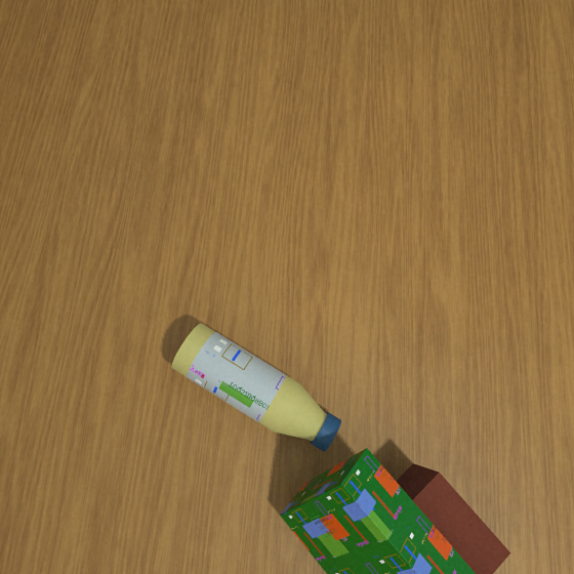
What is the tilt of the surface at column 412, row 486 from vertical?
Approx. 0°
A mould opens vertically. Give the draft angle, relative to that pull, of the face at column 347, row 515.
Approx. 36°
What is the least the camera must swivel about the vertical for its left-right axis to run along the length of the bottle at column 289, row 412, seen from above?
Approx. 31°
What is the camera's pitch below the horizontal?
Approx. 75°
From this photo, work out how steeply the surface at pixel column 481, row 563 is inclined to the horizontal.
Approx. 0°
